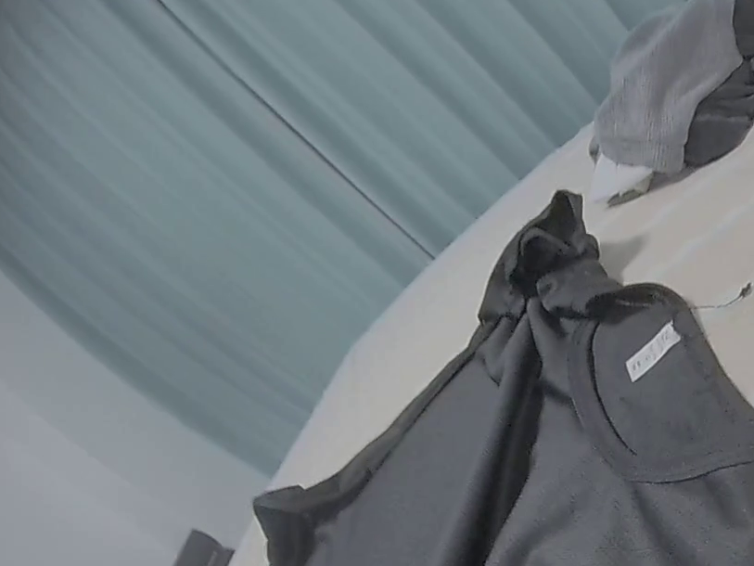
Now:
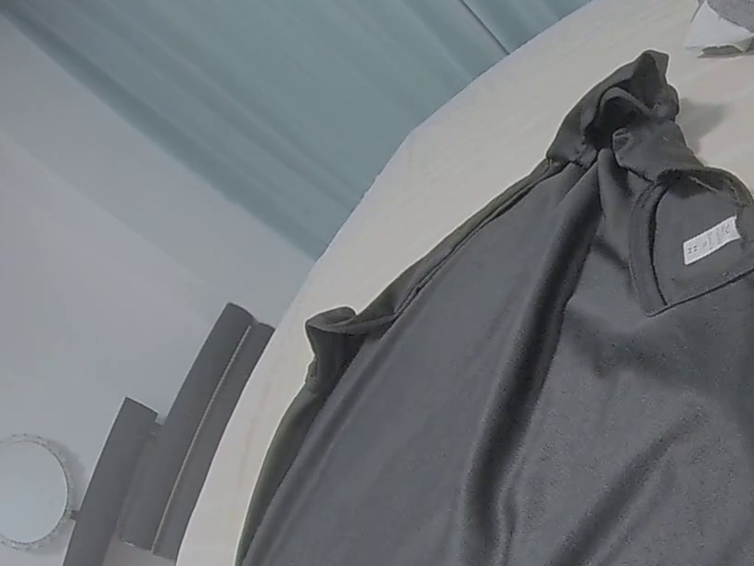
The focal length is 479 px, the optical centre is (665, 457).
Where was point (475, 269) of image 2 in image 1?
[422, 445]
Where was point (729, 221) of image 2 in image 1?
[666, 328]
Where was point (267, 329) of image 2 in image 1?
[229, 552]
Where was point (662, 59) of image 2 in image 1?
[575, 198]
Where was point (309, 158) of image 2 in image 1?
[259, 378]
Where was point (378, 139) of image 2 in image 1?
[324, 354]
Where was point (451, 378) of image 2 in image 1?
[406, 557]
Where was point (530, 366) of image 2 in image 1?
[487, 522]
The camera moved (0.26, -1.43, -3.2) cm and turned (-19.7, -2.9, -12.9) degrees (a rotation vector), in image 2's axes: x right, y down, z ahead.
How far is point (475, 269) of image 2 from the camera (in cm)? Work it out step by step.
Same point in image 1: (422, 445)
Lens distortion: too large to triangulate
Depth ≈ 36.3 cm
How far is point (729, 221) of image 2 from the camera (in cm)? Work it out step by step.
Same point in image 1: (666, 328)
Lens distortion: too large to triangulate
Depth ≈ 22.9 cm
